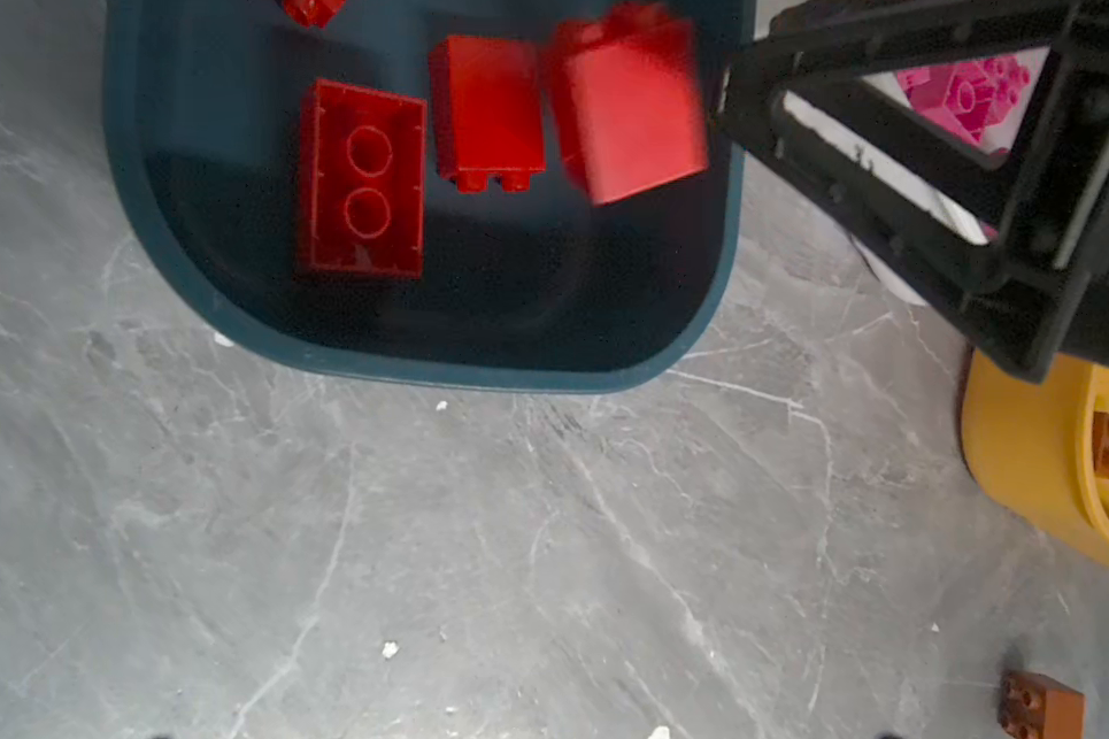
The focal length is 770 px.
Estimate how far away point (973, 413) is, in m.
0.380
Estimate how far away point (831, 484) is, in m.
0.342
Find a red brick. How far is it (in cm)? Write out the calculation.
Position in the image: (628, 107)
Opposite edges: (559, 114), (699, 86)
Size in the image = sqrt((699 - 559)^2 + (114 - 86)^2) = 143 px
Actual size ≈ 3.9 cm
Depth = focal length * actual size / size in the image = 770 * 3.9 / 143 = 21.0 cm
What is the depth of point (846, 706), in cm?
34.6
